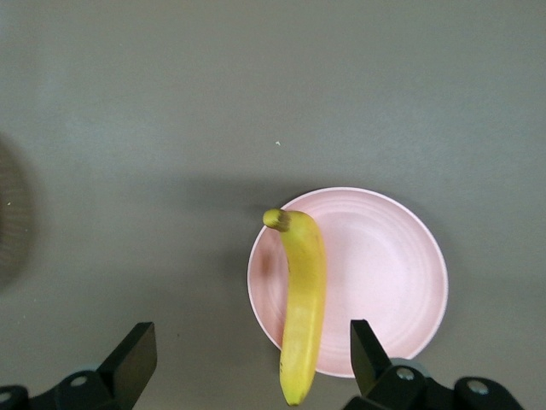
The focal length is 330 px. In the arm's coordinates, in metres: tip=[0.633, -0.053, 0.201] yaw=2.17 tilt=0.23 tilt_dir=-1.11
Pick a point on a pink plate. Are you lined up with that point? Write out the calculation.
Pink plate: pixel (387, 272)
Spot straight below the gripper: (298, 255)
Error right in the image: about 0.085 m
Error up in the image: about -0.026 m
Image right, in the arm's axes = (cos(yaw), sin(yaw)) = (cos(2.17), sin(2.17)) = (-0.564, 0.826)
Image up, in the arm's axes = (-sin(yaw), cos(yaw)) = (-0.826, -0.564)
Move = error right * image right + error up * image up = 0.085 * (-0.564, 0.826) + (-0.026) * (-0.826, -0.564) = (-0.026, 0.085) m
New position = tip + move = (0.633, -0.053) + (-0.026, 0.085) = (0.607, 0.032) m
Length of the move = sqrt((-0.026)^2 + 0.085^2) = 0.089 m
Lined up (within 0.02 m)? 0.089 >= 0.02, so no
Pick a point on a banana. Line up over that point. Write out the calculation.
Banana: pixel (299, 228)
Spot straight below the gripper: (298, 255)
Error right in the image: about 0.001 m
Error up in the image: about 0.026 m
Image right, in the arm's axes = (cos(yaw), sin(yaw)) = (cos(2.17), sin(2.17)) = (-0.564, 0.826)
Image up, in the arm's axes = (-sin(yaw), cos(yaw)) = (-0.826, -0.564)
Move = error right * image right + error up * image up = 0.001 * (-0.564, 0.826) + 0.026 * (-0.826, -0.564) = (-0.022, -0.014) m
New position = tip + move = (0.633, -0.053) + (-0.022, -0.014) = (0.611, -0.067) m
Length of the move = sqrt((-0.022)^2 + (-0.014)^2) = 0.026 m
Lined up before the move (within 0.02 m)? 0.026 >= 0.02, so no
